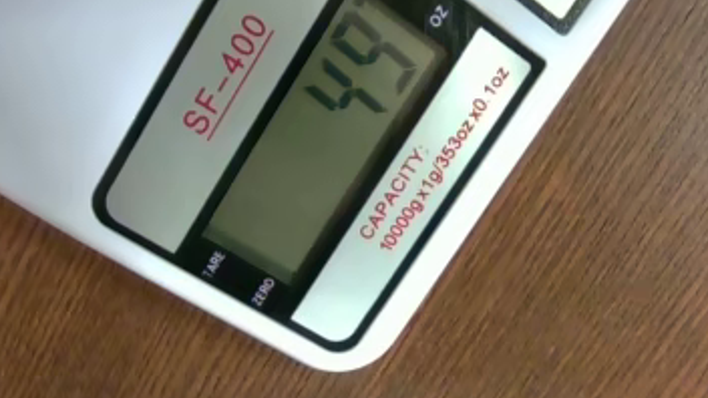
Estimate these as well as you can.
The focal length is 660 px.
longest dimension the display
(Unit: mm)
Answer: Approximately 51 mm.
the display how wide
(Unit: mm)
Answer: 19 mm wide.
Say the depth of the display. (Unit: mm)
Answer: Around 116 mm.
